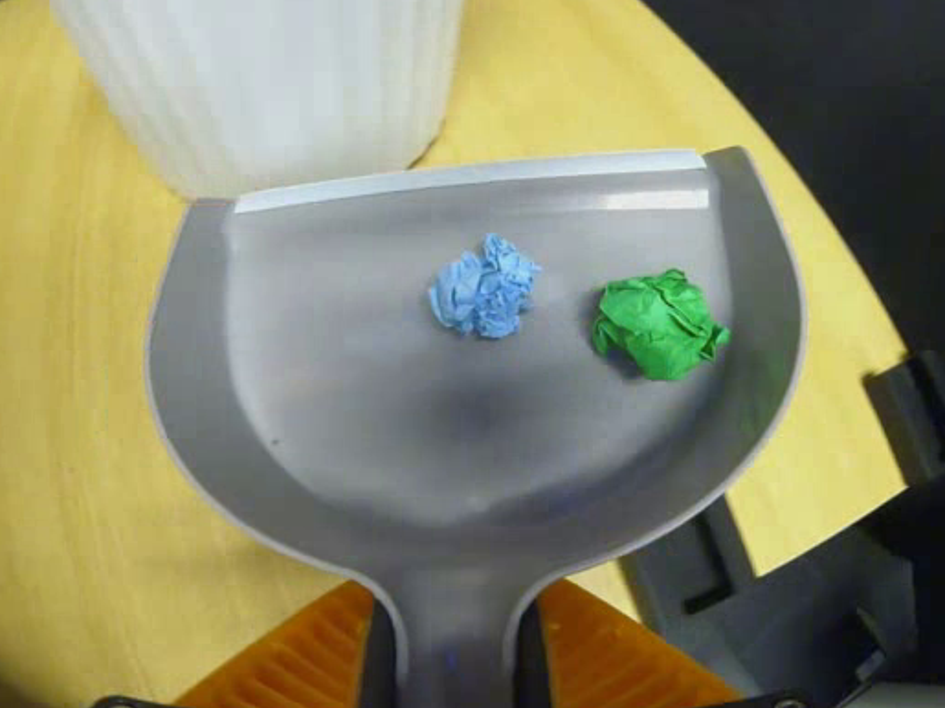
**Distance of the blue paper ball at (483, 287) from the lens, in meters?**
0.176 meters

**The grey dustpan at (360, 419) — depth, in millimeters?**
173 millimeters

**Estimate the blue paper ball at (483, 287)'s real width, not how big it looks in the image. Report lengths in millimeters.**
29 millimeters

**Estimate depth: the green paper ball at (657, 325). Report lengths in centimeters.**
15.4 centimeters

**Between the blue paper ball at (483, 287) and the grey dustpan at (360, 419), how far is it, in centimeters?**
5.8 centimeters

